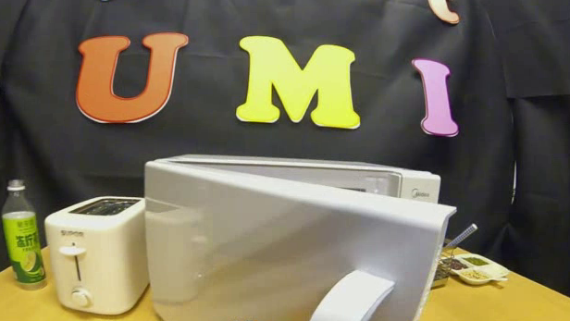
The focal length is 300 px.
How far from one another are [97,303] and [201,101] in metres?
0.572

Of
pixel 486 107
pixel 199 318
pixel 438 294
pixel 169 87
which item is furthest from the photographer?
pixel 486 107

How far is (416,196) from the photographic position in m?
0.371

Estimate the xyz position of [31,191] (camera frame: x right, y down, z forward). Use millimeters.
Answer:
(-659, 67, 563)

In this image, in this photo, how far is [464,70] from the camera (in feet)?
2.919

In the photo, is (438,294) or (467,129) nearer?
(438,294)

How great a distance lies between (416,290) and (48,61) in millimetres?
912

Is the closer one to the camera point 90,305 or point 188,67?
point 90,305

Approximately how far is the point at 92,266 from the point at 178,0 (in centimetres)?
80.5

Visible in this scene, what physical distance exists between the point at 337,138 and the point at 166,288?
62.5 centimetres

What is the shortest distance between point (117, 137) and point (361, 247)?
0.686 meters

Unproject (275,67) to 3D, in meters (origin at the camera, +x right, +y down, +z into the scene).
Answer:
(-0.021, -0.289, 0.769)

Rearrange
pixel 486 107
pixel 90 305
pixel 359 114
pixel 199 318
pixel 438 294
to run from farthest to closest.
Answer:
pixel 486 107 > pixel 359 114 > pixel 438 294 > pixel 90 305 > pixel 199 318

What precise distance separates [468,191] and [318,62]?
0.679m

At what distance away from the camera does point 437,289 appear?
462mm

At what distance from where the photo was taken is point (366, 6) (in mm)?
852

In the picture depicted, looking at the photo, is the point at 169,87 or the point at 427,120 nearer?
the point at 169,87

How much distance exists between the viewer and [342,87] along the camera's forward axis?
2.654 ft

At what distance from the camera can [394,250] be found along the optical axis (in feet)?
0.392

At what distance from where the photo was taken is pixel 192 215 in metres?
0.223

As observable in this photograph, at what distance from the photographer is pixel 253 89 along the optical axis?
75.2cm

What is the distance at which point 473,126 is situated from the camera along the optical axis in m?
0.886

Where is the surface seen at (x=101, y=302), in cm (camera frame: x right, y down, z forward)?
(-24.0, 20.7, 29.1)
